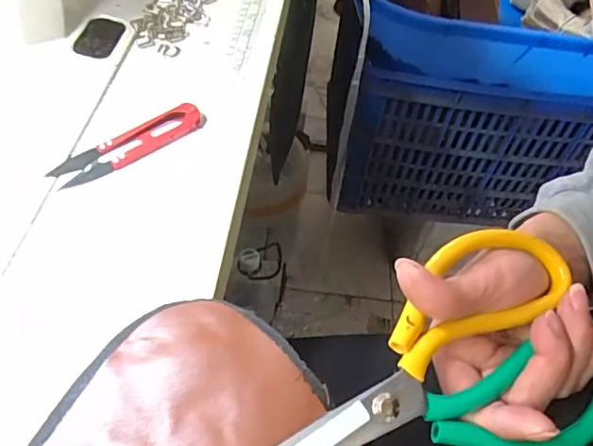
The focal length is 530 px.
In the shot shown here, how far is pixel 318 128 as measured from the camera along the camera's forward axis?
5.162ft

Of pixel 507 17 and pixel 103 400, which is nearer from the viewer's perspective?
pixel 103 400

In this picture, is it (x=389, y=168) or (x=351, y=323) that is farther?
(x=351, y=323)

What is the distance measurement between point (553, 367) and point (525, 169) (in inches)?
26.18

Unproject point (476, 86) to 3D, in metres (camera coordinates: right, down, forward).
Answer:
(0.241, -0.183, 0.709)

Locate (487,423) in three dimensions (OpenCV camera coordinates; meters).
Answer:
(0.085, 0.089, 0.235)

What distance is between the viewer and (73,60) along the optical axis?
39.3 centimetres

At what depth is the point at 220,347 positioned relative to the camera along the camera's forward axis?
255 mm

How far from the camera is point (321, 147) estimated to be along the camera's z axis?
1437mm

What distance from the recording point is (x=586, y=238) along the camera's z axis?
30.5cm

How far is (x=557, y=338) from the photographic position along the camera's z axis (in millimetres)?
242

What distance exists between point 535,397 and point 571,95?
1.918 ft

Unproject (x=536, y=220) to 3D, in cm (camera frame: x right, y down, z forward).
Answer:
(14.1, -0.1, 31.0)

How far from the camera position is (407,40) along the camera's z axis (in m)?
0.645

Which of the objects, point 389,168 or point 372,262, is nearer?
point 389,168

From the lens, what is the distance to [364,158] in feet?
2.762

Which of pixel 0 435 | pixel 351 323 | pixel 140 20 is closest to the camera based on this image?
pixel 0 435

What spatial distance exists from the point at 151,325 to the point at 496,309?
0.166 meters

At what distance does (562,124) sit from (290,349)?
2.135ft

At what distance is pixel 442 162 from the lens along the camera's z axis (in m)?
0.836

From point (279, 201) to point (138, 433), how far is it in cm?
99.4

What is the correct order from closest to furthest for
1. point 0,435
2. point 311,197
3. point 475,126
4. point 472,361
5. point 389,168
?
point 0,435 < point 472,361 < point 475,126 < point 389,168 < point 311,197

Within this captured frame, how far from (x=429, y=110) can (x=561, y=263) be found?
520 millimetres
